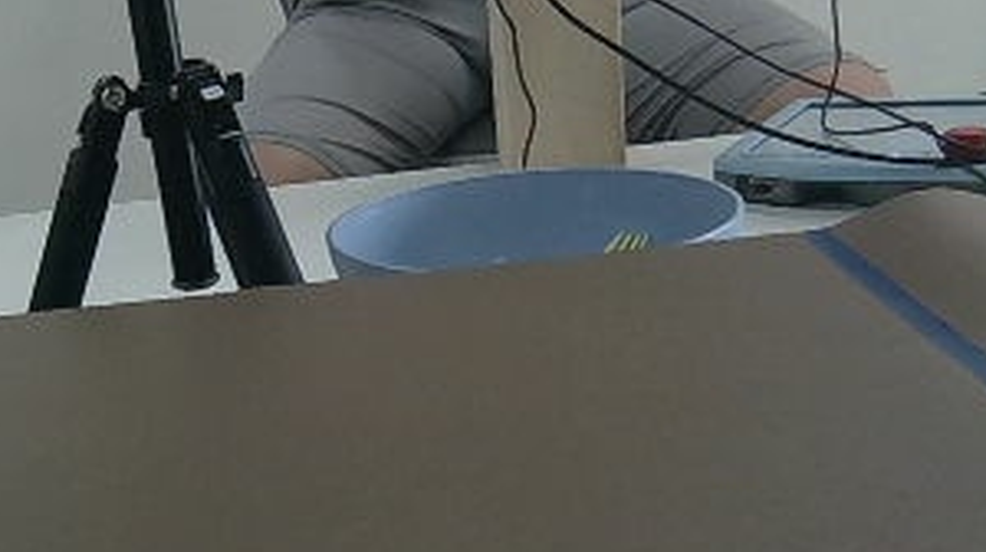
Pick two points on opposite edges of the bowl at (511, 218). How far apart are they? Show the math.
True size ≈ 19.6 cm
Opposite edges: (328, 235), (734, 195)
Size in the image = √((734 - 328)² + (235 - 195)²) = 408 px
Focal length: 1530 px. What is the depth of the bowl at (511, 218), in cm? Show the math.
Depth = focal length × true size / size in the image = 1530 × 19.6 / 408 = 73.5 cm
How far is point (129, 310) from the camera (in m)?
0.632
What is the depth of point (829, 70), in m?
1.326
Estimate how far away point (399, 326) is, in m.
0.575
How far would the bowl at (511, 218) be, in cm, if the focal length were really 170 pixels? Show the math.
Depth = focal length × true size / size in the image = 170 × 19.6 / 408 = 8.2 cm
